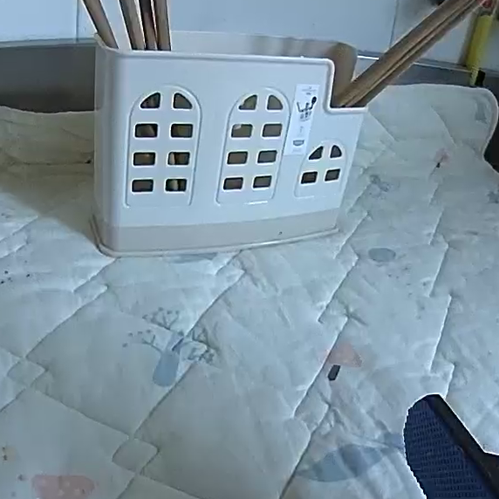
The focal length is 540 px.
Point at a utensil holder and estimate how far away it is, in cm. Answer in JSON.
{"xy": [224, 146], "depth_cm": 34.4}
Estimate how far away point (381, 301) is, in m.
0.350
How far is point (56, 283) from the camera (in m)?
0.337
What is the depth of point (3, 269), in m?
0.342
